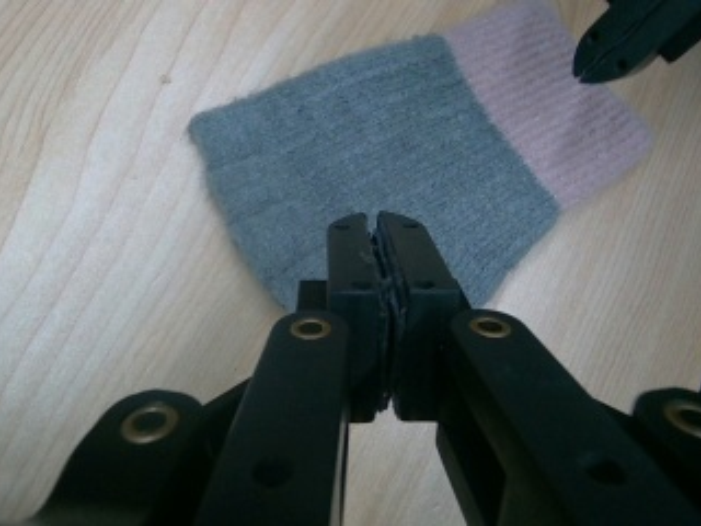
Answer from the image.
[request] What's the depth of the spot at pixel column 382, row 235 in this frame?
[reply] About 11.3 centimetres from the camera.
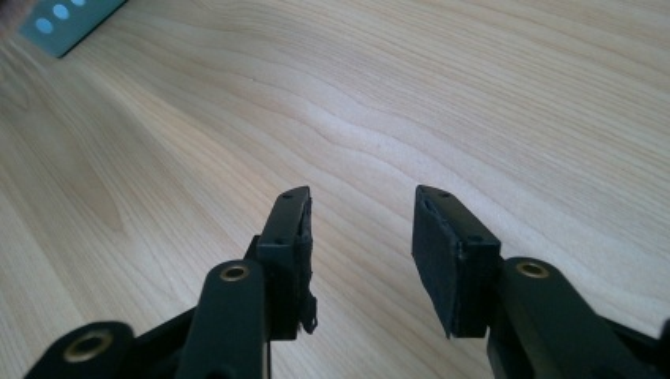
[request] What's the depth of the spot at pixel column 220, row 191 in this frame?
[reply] About 17.9 centimetres from the camera.
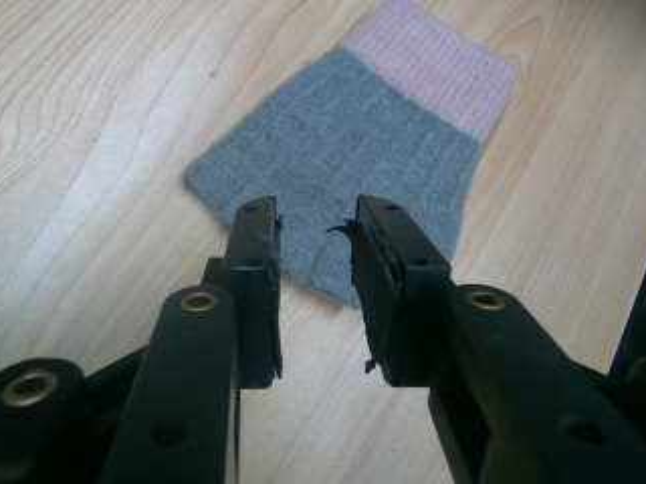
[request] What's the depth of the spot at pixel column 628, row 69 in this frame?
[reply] About 27.8 centimetres from the camera.
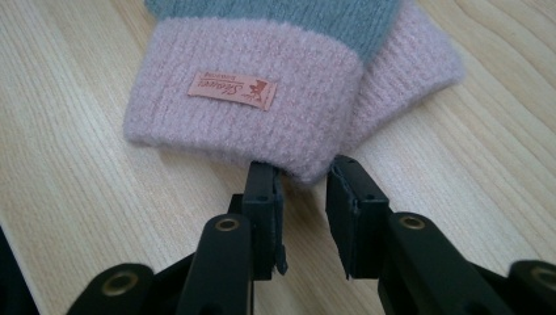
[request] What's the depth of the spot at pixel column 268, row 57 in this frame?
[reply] About 11.1 centimetres from the camera.
